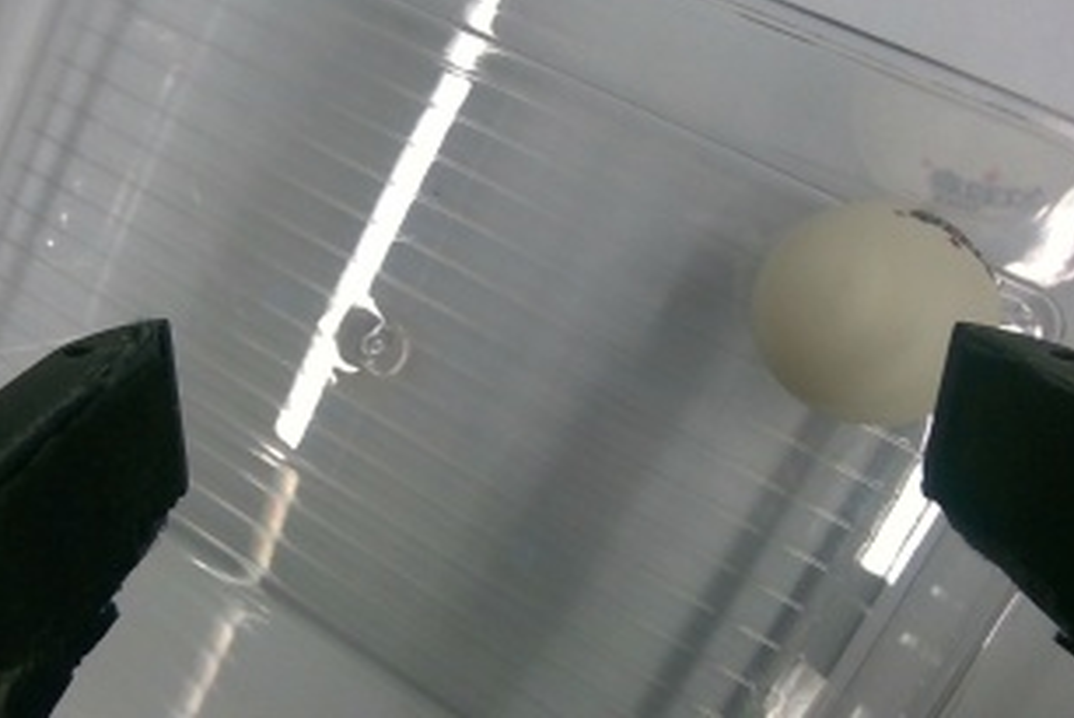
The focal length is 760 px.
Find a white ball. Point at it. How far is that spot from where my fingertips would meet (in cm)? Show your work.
Where the fingertips would meet: at (551, 348), depth ≈ 11.4 cm
White ball: at (876, 274), depth ≈ 15.5 cm
Ahead = object depth − fingertip depth = 15.5 − 11.4 = 4.1 cm
Right of the fingertips ≈ 7.0 cm
Down from the fingertips ≈ -1.2 cm
Total distance = √(ahead² + right² + down²) = √(4.1² + 7.0² + (-1.2)²) = 8.2 cm
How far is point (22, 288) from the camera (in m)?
0.222
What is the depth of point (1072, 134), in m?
0.155
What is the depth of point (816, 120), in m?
0.167
